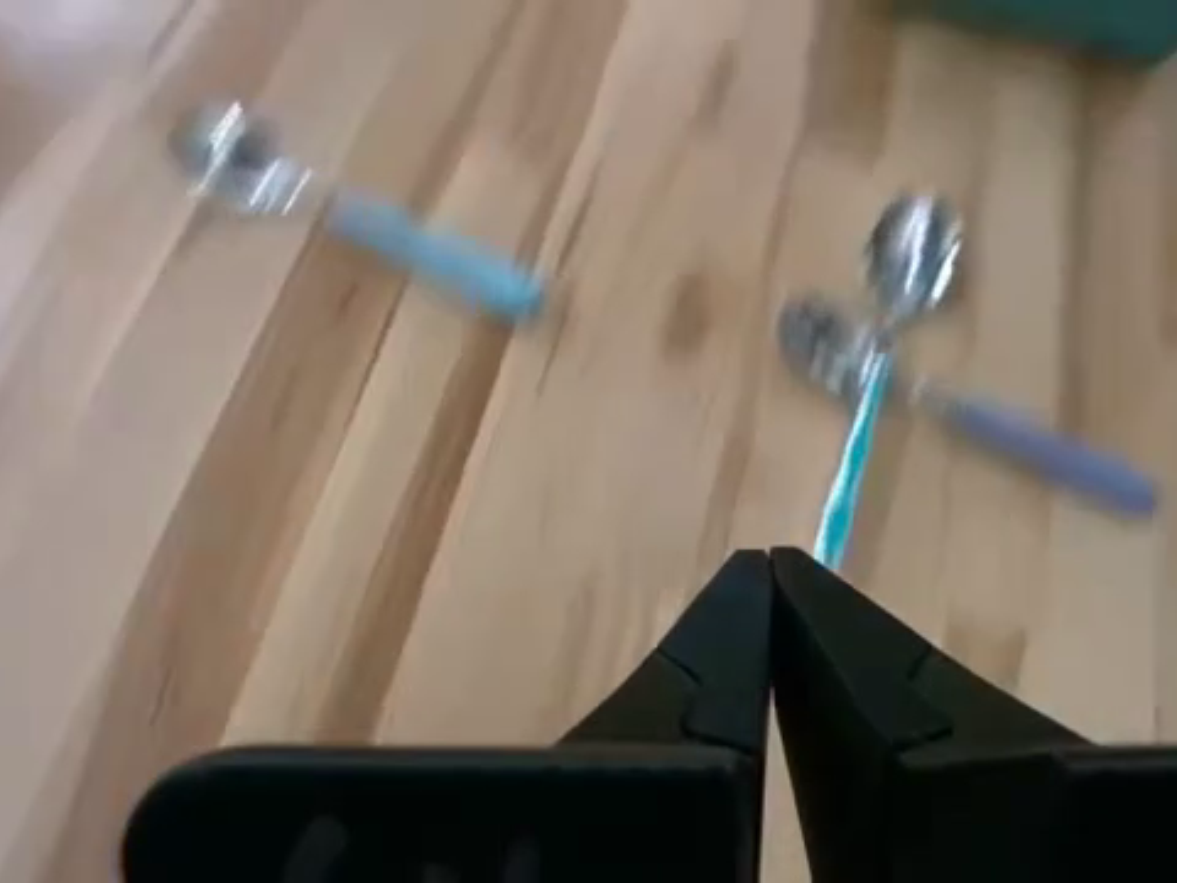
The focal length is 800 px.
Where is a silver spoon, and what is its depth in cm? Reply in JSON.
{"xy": [224, 148], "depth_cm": 30.6}
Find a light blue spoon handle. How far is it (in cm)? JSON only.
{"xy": [442, 258], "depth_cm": 30.8}
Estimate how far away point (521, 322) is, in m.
0.30
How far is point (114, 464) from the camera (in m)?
0.27
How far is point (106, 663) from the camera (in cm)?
24.5
